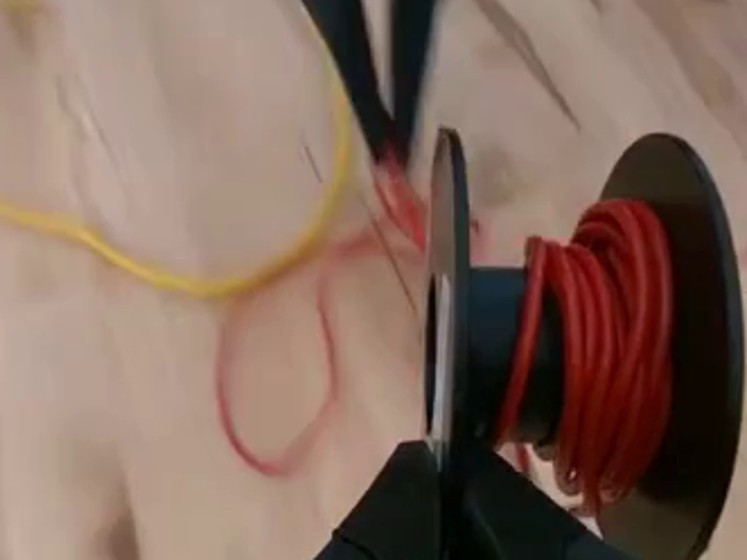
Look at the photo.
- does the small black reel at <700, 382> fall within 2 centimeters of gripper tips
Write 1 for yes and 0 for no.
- 0
